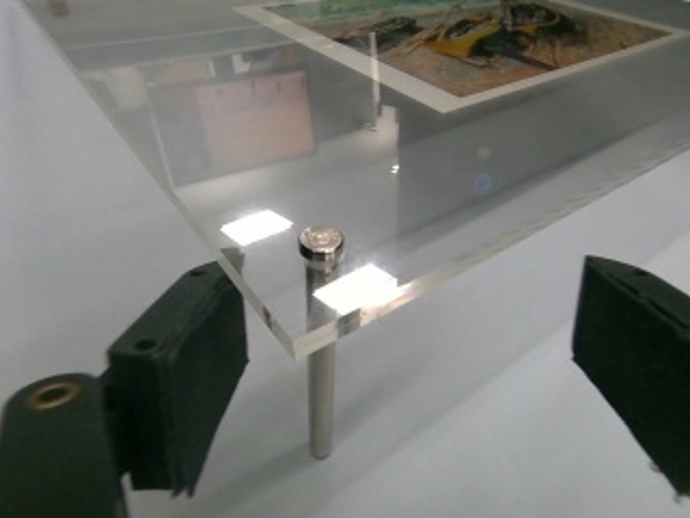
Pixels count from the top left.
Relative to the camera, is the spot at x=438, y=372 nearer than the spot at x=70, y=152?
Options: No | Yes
Yes
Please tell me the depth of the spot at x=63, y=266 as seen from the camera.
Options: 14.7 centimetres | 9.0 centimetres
14.7 centimetres
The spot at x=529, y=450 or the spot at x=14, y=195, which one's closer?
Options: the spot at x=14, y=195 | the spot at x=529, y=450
the spot at x=529, y=450
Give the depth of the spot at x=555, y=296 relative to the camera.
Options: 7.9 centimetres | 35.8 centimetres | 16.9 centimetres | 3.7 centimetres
16.9 centimetres
